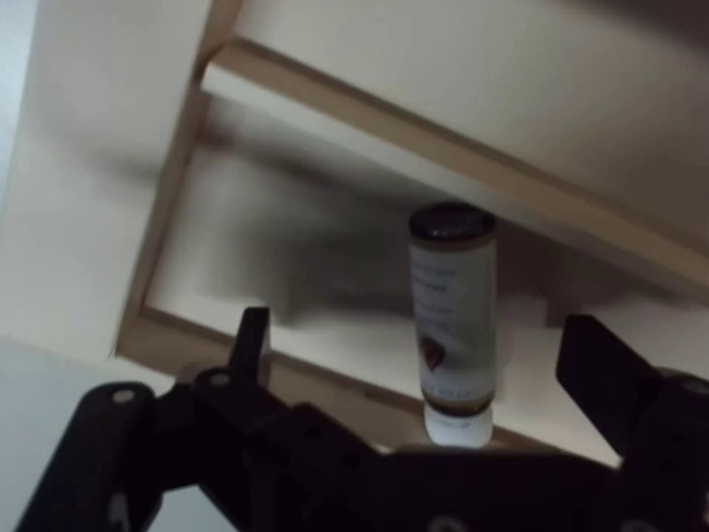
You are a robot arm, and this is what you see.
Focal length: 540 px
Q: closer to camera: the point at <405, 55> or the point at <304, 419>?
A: the point at <304, 419>
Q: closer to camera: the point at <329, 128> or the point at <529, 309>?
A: the point at <329, 128>
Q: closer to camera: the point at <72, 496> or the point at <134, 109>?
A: the point at <72, 496>
